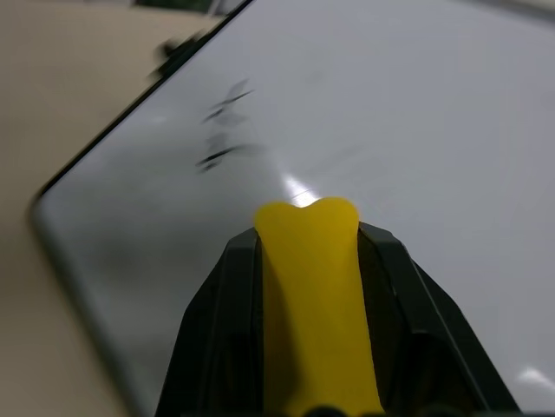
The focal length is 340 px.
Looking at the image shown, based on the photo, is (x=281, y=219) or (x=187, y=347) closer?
(x=187, y=347)

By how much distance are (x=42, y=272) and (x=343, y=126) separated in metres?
0.14

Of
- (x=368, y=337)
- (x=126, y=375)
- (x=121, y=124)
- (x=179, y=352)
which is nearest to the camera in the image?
(x=179, y=352)

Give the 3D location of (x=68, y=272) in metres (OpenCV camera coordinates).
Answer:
(-0.086, 0.027, 0.142)

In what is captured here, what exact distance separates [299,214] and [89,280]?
96mm

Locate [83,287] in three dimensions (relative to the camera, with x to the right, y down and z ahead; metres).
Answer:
(-0.076, 0.032, 0.137)

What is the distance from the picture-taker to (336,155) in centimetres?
12.7

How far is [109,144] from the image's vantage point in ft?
0.54

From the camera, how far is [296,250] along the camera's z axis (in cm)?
9.0

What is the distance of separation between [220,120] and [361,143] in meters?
0.06

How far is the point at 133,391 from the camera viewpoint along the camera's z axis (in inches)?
4.53

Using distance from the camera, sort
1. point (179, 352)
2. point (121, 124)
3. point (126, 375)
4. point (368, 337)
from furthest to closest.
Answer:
point (121, 124) → point (126, 375) → point (368, 337) → point (179, 352)

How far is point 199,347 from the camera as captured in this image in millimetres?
60

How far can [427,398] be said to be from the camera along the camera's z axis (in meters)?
0.06

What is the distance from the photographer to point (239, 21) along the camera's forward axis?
17.2 centimetres

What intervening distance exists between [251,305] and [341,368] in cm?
3.2

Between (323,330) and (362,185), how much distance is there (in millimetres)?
55

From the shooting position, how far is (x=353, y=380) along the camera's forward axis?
0.261 ft

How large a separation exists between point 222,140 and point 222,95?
0.080ft

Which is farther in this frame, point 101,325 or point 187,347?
point 101,325

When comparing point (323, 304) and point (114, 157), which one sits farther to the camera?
point (114, 157)

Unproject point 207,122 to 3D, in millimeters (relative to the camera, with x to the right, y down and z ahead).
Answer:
(-29, -38, 151)

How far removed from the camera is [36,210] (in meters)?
0.16
